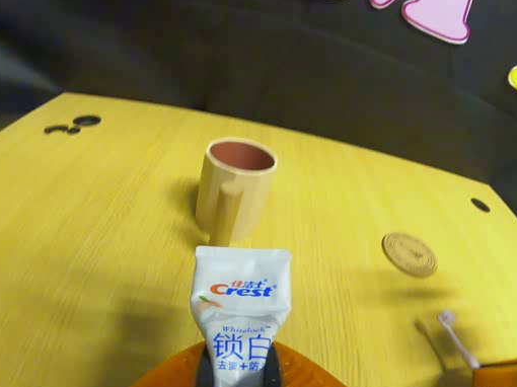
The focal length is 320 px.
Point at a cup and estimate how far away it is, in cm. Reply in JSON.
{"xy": [237, 172], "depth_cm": 30.5}
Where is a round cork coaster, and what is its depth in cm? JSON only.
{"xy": [409, 251], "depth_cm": 40.2}
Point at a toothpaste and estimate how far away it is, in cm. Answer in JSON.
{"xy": [241, 277], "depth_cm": 14.5}
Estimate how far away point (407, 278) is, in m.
0.362
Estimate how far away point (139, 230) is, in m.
0.347
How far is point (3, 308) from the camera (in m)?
0.222
